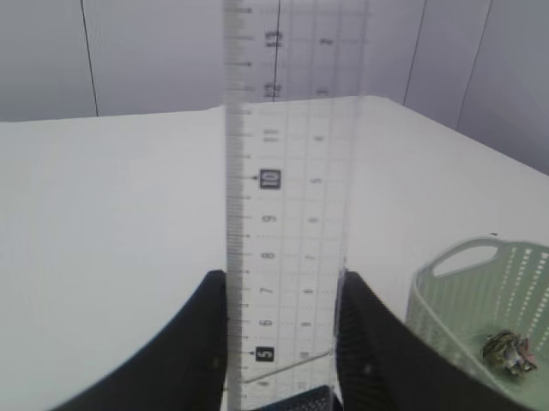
### For this photo, is the surface at (160, 167) or the surface at (259, 133) closer to the camera?
the surface at (259, 133)

### For this photo, is the surface at (212, 396) or the surface at (414, 86) closer to the camera?
the surface at (212, 396)

### For this photo, is the ruler located at (287, 214) or the surface at (159, 197) closer to the camera?
the ruler located at (287, 214)

### For this photo, is the surface at (408, 393) or the surface at (267, 248) closer to the camera?
the surface at (408, 393)

